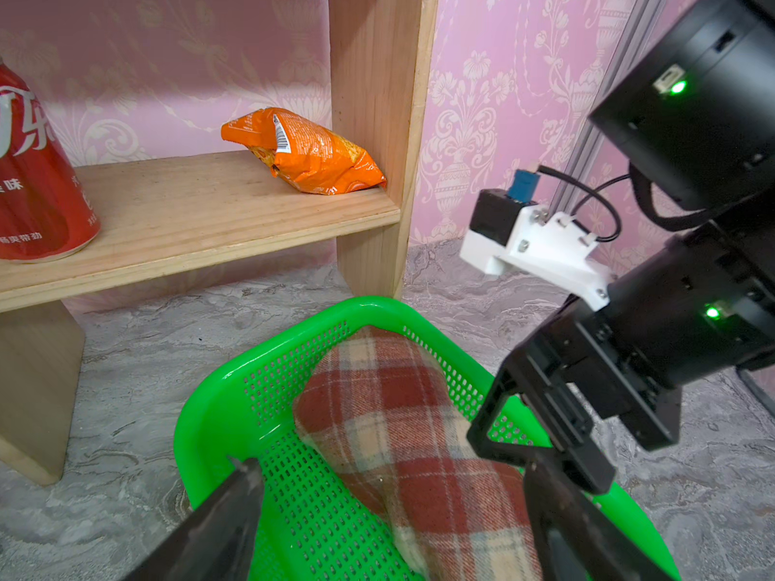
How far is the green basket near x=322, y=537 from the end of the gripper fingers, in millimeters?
The straight-line distance between the gripper tips and the green basket near x=322, y=537 is 285 mm.

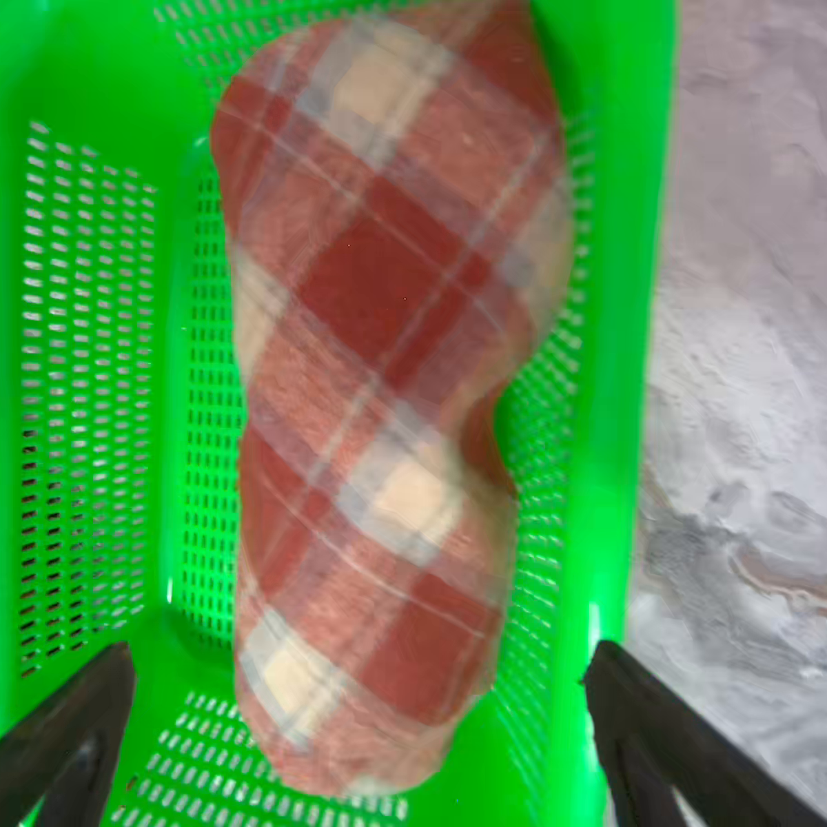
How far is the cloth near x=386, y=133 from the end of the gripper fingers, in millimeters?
The straight-line distance between the gripper tips and the cloth near x=386, y=133 is 149 mm.

